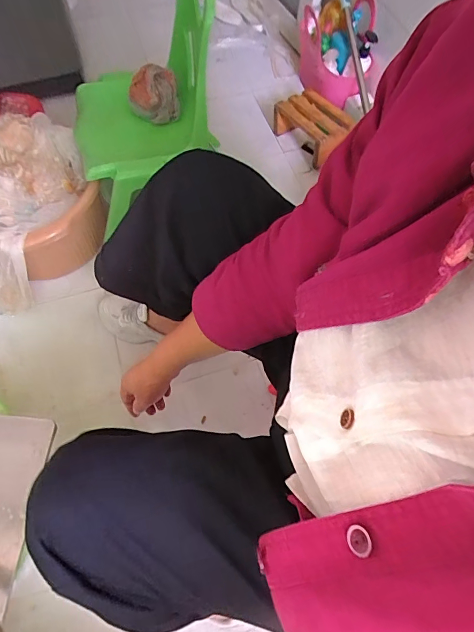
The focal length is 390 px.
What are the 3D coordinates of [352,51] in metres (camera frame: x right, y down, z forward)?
(0.327, -0.751, 1.121)

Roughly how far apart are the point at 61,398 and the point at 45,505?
551 millimetres

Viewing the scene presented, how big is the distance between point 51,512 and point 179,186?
0.41 meters

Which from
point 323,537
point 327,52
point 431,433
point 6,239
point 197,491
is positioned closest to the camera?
point 431,433

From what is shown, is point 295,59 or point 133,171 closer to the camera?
point 133,171

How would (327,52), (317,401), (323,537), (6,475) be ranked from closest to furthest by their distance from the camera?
(323,537) → (317,401) → (6,475) → (327,52)

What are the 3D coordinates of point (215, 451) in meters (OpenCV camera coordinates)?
(-0.023, 0.147, 0.431)

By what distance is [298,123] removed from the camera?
1.20 m

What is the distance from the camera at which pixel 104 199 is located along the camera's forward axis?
869 mm

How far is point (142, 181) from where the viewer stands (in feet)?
2.70

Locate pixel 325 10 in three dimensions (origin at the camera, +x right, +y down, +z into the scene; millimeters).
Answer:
(259, -897, 1161)

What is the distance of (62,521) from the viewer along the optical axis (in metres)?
0.33

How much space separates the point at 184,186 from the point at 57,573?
460mm

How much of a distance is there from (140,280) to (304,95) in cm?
80.7

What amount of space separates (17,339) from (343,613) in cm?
89.4

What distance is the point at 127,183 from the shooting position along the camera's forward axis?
0.81 meters

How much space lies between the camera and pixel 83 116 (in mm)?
960

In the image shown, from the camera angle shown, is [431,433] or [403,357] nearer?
[431,433]

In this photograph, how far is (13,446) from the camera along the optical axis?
0.65 meters

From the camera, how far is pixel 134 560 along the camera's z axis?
34.0 centimetres

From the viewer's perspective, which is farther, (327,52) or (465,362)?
(327,52)

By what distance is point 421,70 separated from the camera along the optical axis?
0.646ft

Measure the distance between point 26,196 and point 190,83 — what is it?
1.413ft
